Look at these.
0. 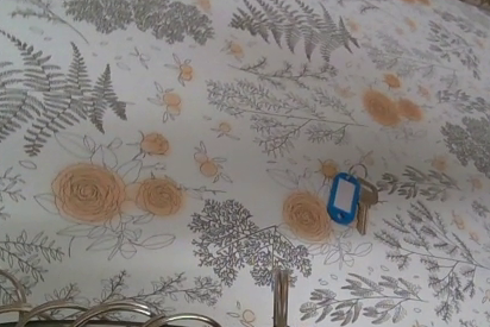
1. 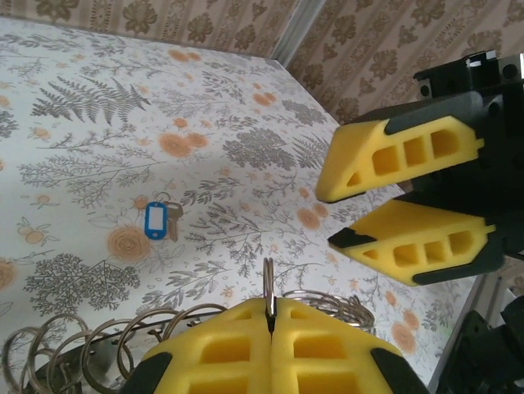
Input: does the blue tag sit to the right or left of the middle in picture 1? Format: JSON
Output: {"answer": "left"}
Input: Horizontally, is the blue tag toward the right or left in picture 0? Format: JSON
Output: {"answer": "right"}
